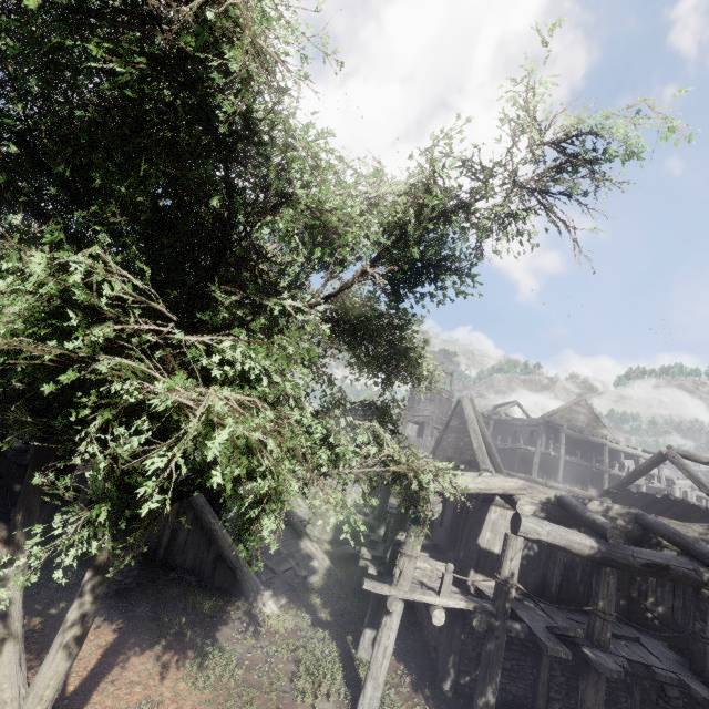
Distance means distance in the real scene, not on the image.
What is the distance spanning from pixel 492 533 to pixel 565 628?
128 inches

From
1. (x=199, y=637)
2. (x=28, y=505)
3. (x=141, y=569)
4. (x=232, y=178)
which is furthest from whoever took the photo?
(x=141, y=569)

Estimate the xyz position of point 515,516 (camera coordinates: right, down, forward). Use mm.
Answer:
(4106, 4135, 9031)

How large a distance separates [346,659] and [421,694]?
2.11 m

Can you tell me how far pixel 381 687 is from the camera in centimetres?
793

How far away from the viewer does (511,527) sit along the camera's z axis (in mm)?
9039

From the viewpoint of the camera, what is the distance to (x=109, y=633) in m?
9.14

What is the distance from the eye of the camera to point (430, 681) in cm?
974

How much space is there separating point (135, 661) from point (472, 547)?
29.6ft

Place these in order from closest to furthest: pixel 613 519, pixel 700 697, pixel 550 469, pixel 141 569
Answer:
pixel 700 697 < pixel 613 519 < pixel 141 569 < pixel 550 469

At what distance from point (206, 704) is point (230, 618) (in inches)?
131

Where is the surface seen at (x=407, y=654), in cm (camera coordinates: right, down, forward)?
(160, 909, 1076)

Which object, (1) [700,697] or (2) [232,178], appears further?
(1) [700,697]

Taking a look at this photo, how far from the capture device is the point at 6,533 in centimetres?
512

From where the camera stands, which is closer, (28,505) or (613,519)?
(28,505)

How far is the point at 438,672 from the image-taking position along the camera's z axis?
9.73 meters

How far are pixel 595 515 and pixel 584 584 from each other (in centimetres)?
260

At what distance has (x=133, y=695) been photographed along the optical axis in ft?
24.2

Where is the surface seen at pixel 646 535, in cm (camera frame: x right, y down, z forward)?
(863, 536, 1048)

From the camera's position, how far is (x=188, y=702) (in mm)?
7516

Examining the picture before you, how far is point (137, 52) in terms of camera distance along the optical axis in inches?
130

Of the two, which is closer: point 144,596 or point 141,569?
point 144,596

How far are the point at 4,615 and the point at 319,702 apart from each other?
684cm
